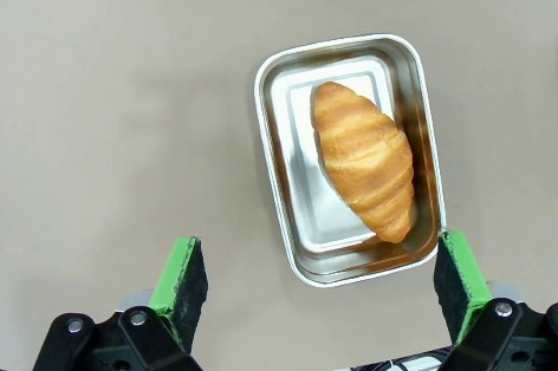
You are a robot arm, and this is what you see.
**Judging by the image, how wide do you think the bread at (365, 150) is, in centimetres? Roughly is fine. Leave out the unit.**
7

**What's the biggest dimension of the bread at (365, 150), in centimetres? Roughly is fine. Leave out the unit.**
13

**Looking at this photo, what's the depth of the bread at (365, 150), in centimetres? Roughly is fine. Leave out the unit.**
32

